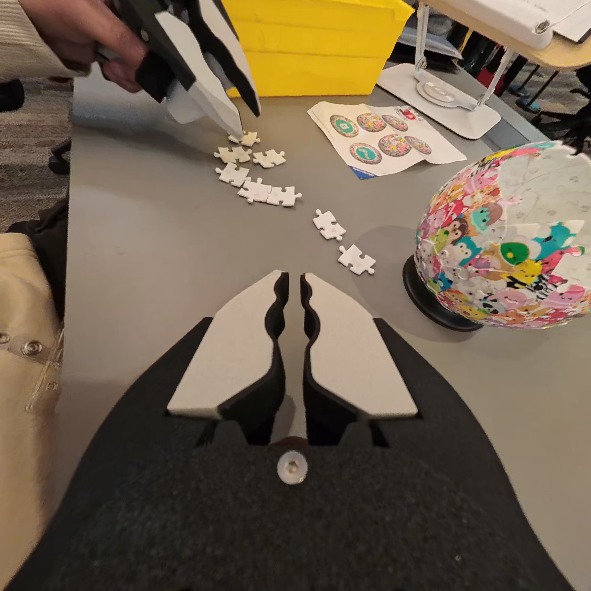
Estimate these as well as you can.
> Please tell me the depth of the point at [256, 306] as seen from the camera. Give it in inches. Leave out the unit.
3.9
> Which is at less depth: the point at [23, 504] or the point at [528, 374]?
point at [23, 504]
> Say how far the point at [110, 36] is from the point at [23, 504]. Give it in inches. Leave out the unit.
12.5
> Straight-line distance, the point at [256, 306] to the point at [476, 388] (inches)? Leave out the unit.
8.0
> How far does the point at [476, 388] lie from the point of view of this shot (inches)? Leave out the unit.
7.8
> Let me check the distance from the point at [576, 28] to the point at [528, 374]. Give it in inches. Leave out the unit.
15.4
